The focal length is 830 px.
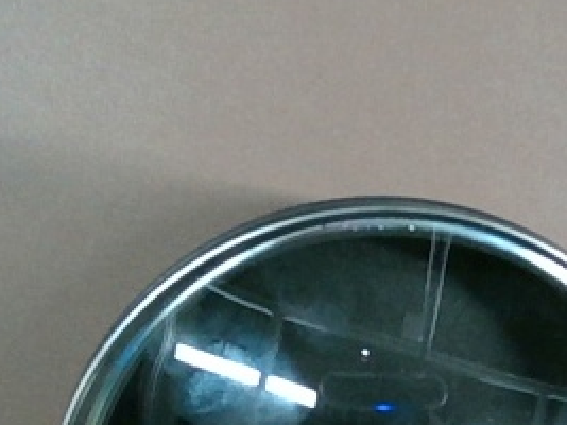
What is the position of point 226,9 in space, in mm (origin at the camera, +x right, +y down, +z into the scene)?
(-17, -65, 289)

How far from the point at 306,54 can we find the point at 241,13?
0.081ft

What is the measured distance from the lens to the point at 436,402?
0.237m

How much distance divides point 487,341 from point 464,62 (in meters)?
0.098

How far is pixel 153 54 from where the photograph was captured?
0.958 feet

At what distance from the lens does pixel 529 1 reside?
0.277 m

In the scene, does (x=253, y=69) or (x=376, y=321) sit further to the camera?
(x=253, y=69)

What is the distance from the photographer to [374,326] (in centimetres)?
23.5

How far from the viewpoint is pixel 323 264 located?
229 mm

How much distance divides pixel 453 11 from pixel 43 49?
0.442ft

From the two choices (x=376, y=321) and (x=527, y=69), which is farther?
(x=527, y=69)

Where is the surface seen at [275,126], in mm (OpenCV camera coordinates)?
(-2, -28, 287)

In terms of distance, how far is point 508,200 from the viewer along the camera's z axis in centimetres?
27.8

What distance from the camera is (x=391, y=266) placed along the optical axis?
0.776ft

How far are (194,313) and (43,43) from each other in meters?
0.126

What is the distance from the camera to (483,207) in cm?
27.9

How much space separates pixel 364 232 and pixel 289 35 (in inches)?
3.91

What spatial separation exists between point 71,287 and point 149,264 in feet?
0.091

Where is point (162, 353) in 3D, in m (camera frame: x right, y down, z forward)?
(-0.030, 0.036, 0.215)

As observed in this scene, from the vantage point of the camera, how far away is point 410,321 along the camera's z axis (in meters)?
0.238
